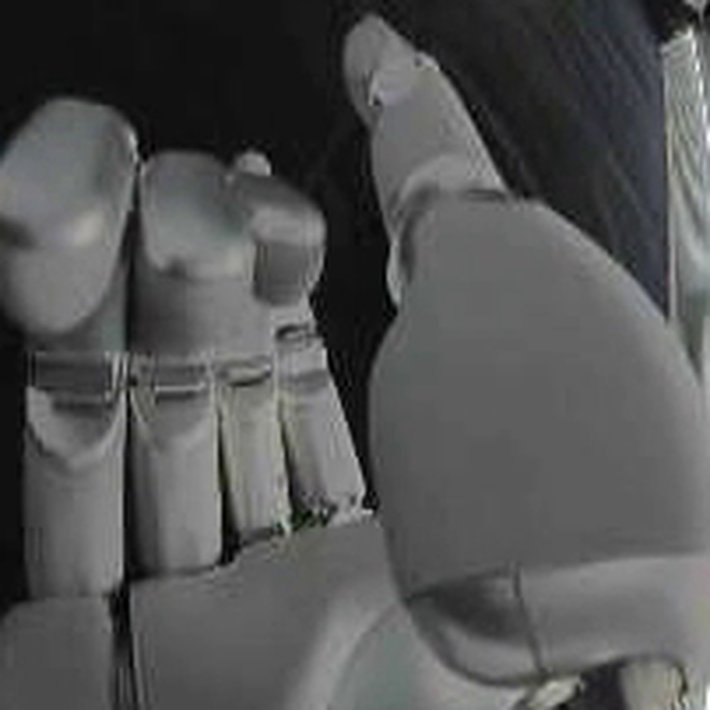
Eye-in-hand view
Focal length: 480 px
**Question:** Camera distance of the spot at (198,40)?
a: 57.7 cm
b: 98.8 cm
**Answer:** a

**Question:** I'd like the distance from the camera to the spot at (620,135).
a: 154.0 cm
b: 231.6 cm
c: 102.4 cm
**Answer:** a

**Question:** Between the spot at (592,198) and the spot at (328,33), which is at greater depth?
a: the spot at (328,33)
b: the spot at (592,198)
**Answer:** b

**Question:** What distance is the spot at (191,82) from the camera at?
a: 57.1 cm
b: 38.3 cm
**Answer:** a

**Question:** The spot at (616,114) is how far from the camera?
a: 153.9 cm
b: 89.7 cm
**Answer:** a

**Question:** What distance is the spot at (1,121) from the camera at?
a: 27.8 cm
b: 41.5 cm
**Answer:** b

